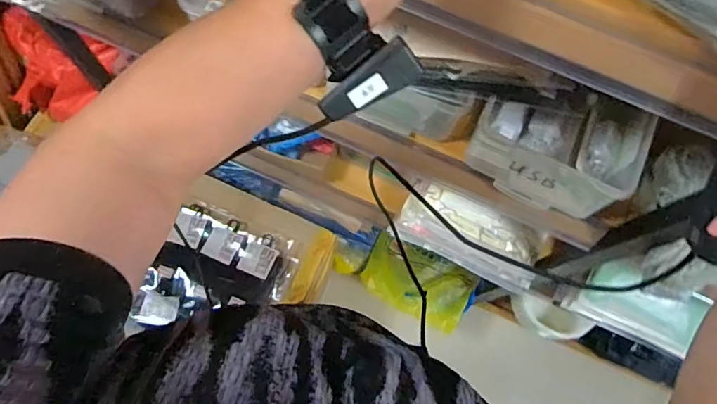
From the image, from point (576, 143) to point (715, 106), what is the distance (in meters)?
0.251

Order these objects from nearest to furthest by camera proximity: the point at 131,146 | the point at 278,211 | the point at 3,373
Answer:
the point at 3,373 < the point at 131,146 < the point at 278,211

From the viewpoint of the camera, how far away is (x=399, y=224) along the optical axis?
1001 millimetres

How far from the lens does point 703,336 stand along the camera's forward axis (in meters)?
0.369

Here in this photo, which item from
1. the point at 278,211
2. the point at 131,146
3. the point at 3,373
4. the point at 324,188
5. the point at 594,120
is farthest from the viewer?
the point at 278,211

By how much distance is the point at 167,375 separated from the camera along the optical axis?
24.8cm

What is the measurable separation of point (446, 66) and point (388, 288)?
821 millimetres

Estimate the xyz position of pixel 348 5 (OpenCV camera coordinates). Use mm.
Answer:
(-6, -116, 302)

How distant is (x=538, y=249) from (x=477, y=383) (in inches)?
38.61

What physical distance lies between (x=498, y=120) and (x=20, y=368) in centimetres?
59.2

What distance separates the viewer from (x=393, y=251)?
1.307 metres

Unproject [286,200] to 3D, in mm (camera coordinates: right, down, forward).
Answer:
(-191, -5, 1353)

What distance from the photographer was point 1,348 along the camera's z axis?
206 millimetres

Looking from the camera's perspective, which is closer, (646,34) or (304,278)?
(646,34)

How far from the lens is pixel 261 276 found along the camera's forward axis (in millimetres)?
1046

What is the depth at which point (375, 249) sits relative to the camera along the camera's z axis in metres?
1.323

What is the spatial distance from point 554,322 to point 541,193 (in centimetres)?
77.3

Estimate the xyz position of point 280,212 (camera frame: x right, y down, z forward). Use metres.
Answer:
(-0.178, 0.025, 1.169)

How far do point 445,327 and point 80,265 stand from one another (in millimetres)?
1149

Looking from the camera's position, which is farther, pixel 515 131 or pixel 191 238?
pixel 191 238

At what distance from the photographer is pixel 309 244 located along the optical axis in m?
1.093

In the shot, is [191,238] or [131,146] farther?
[191,238]

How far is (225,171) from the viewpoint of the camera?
1261mm
